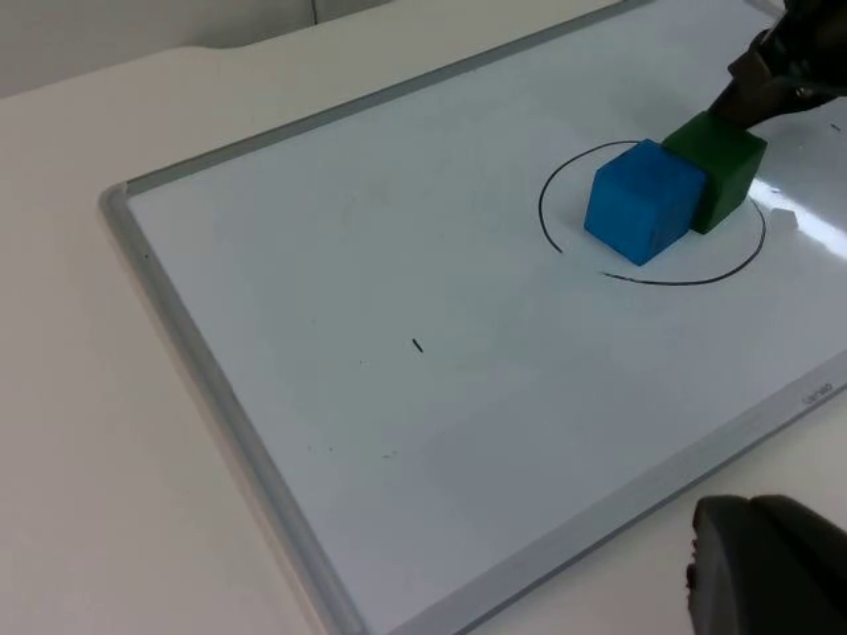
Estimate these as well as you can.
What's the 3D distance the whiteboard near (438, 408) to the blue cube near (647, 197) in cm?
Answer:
17.9 centimeters
